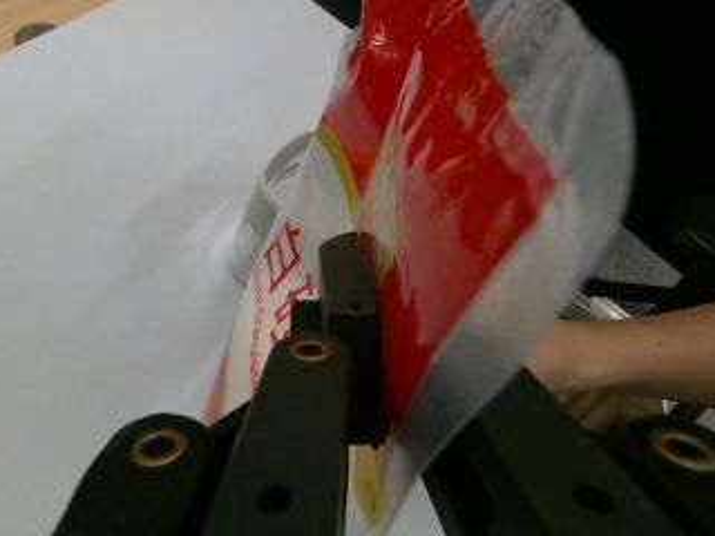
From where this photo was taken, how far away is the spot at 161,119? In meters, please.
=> About 0.385 m from the camera.
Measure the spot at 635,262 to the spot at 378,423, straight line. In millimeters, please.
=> ~1671 mm
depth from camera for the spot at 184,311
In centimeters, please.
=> The spot at 184,311 sits about 32.4 cm away.
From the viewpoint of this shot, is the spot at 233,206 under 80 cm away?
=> yes
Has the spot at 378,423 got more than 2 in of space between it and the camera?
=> yes
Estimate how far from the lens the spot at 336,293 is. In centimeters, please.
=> Estimated at 9.2 cm.
